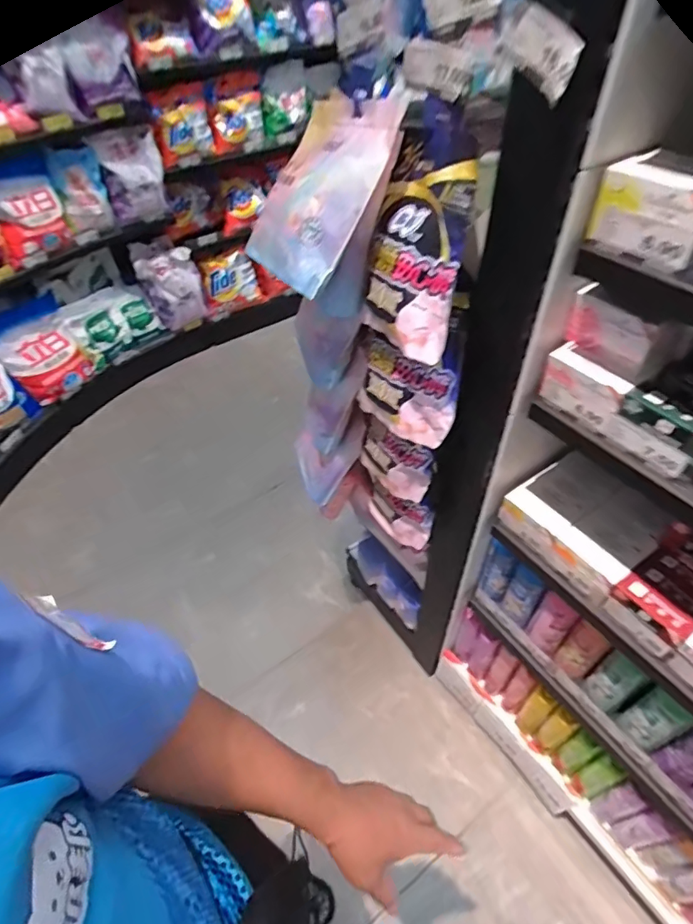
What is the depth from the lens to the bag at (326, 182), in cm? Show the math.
Edges: (394, 90), (294, 290)
True size parallel to the image plane ≈ 28.1 cm
Size in pixels = √((394 − 294)² + (290 − 90)²) = 224 px
Focal length ≈ 490 px
Depth = focal length × true size / size in pixels = 490 × 28.1 / 224 = 61.5 cm
